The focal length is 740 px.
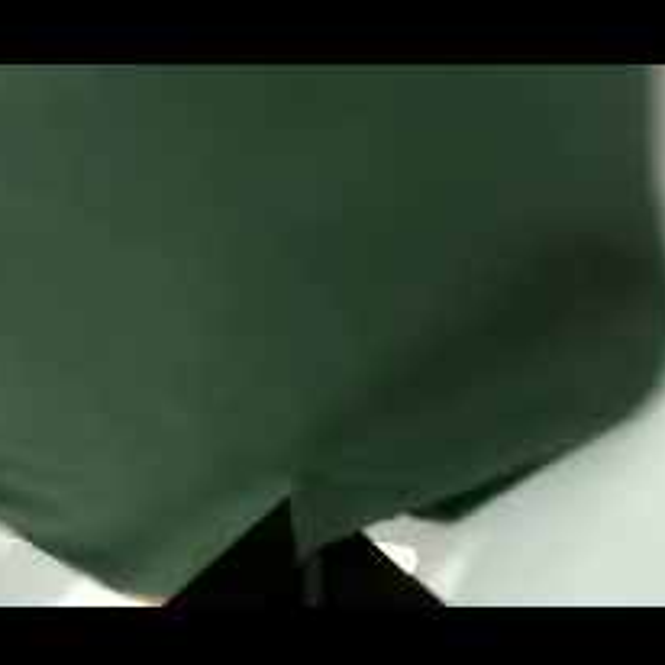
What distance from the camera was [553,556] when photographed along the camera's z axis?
222 mm

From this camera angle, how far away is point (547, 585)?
225mm

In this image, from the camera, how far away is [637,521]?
8.06 inches

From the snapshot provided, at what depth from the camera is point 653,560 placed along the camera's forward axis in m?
0.20

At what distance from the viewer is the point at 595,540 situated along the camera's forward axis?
0.699 ft

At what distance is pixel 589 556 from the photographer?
0.21 m

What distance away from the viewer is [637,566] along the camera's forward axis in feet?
0.68

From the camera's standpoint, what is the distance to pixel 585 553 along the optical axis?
21.6 cm

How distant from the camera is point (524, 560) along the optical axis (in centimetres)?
22.8
